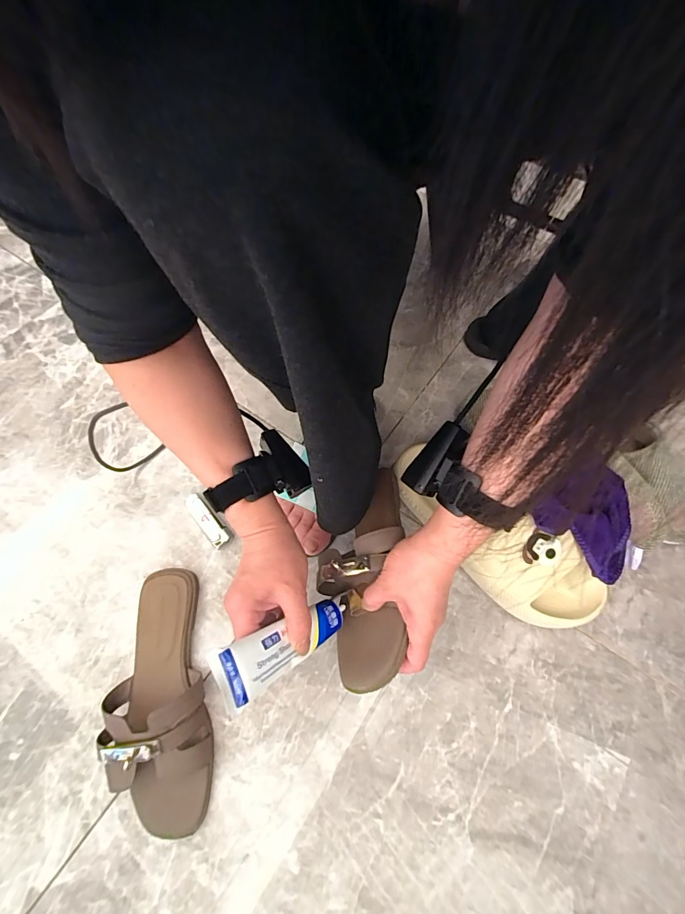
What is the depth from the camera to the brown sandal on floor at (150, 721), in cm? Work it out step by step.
Edge pixels: (157, 571), (157, 838)
Actual span parallel to the image plane ≈ 26.8 cm
Span in the image = 838 − 571 = 267 px
Focal length ≈ 370 px
Depth = focal length × actual span ÷ span in the image = 370 × 26.8 ÷ 267 = 37.1 cm
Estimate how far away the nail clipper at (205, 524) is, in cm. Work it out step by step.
Edge pixels: (190, 494), (225, 545)
Actual span parallel to the image plane ≈ 7.7 cm
Span in the image = √((225 − 190)² + (545 − 494)²) = 62 px
Depth = focal length × actual span ÷ span in the image = 370 × 7.7 ÷ 62 = 46.0 cm
